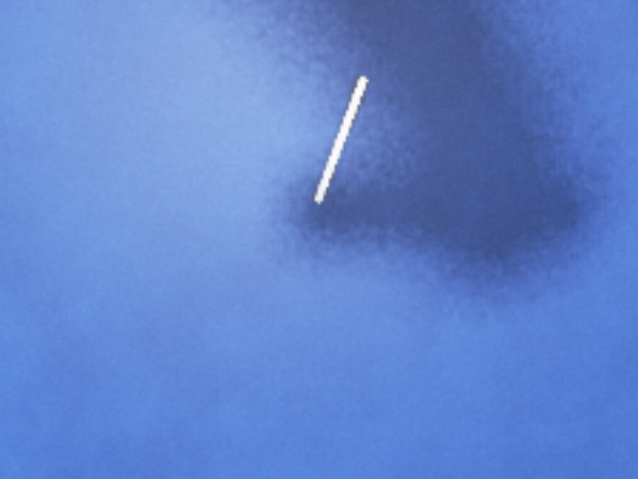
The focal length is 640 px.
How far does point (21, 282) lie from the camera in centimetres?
39.5

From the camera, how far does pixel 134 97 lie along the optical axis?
0.37 m

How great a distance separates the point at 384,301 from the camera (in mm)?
400

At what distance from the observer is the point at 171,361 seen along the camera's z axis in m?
0.41

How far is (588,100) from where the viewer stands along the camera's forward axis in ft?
1.22

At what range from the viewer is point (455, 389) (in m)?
0.42
